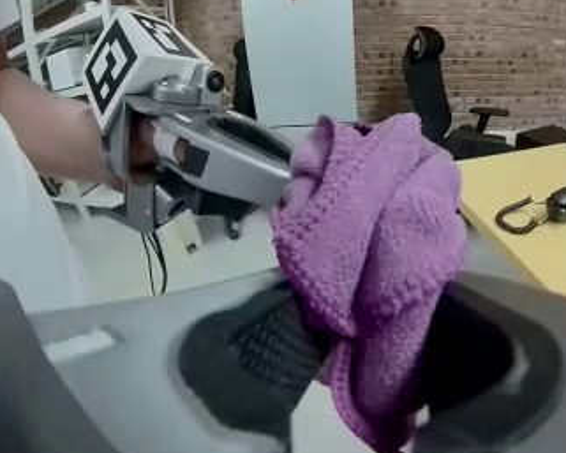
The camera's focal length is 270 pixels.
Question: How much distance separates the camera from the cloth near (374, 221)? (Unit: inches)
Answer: 3.2 inches

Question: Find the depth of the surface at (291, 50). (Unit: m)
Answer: 1.041 meters

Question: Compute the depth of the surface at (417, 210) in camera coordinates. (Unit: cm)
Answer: 7.6 centimeters

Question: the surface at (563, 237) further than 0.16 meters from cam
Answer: yes

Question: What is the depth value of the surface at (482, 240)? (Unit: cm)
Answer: 122.4 centimeters

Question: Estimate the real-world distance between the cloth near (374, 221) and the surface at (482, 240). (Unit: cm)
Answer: 153.9 centimeters

